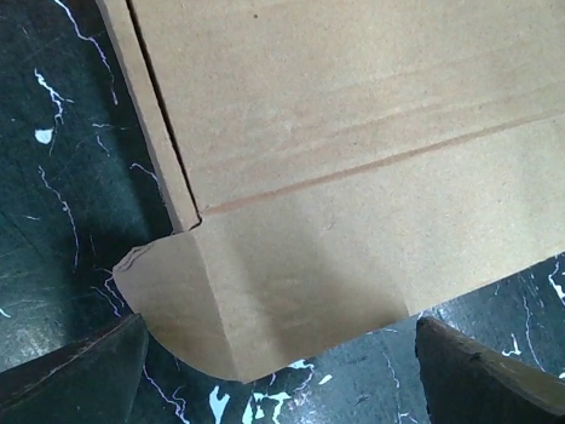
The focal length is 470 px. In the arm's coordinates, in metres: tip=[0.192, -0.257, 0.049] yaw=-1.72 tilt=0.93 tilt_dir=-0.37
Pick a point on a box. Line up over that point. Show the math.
Box: at (376, 141)
Where the gripper would land: (277, 327)
Error right in the image ~ 0.027 m
Error up in the image ~ 0.058 m
Image right, in the arm's axes = (cos(yaw), sin(yaw)) = (cos(-1.72), sin(-1.72)) = (-0.149, -0.989)
Image up, in the arm's axes = (-sin(yaw), cos(yaw)) = (0.989, -0.149)
Move = error right * image right + error up * image up = 0.027 * (-0.149, -0.989) + 0.058 * (0.989, -0.149) = (0.053, -0.035) m
Target = tip + move = (0.192, -0.257) + (0.053, -0.035) = (0.245, -0.292) m
Distance to move = sqrt(0.053**2 + (-0.035)**2) = 0.064 m
Lined up before moving (within 0.02 m)? 0.064 >= 0.02, so no
